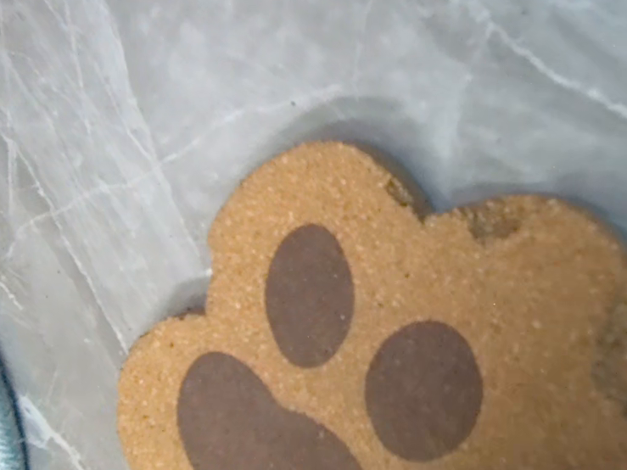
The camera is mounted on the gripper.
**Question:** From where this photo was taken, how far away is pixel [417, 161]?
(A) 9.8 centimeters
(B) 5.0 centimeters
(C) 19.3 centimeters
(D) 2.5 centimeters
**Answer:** A

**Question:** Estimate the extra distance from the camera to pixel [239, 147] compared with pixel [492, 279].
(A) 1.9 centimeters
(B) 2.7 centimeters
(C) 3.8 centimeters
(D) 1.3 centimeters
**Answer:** C

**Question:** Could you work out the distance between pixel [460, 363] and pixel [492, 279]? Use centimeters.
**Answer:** 1.4 centimeters

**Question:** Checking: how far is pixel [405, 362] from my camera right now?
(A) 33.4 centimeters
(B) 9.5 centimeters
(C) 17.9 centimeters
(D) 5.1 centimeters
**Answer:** B

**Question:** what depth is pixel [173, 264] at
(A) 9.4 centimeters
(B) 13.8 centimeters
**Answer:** B

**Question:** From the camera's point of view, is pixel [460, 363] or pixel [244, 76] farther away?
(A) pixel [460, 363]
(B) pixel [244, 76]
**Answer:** B

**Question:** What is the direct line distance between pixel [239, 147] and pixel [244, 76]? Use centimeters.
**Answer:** 1.3 centimeters

